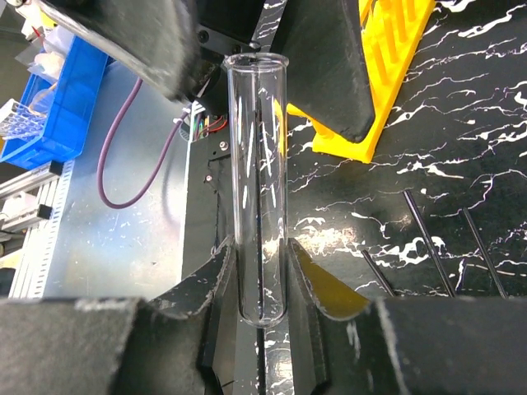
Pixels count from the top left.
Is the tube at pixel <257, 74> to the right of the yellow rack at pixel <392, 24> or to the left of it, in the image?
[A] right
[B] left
[B]
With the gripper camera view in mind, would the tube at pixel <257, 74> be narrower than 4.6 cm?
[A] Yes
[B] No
[A]
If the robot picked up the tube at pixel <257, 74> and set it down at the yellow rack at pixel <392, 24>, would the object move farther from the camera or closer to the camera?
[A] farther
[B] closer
[A]
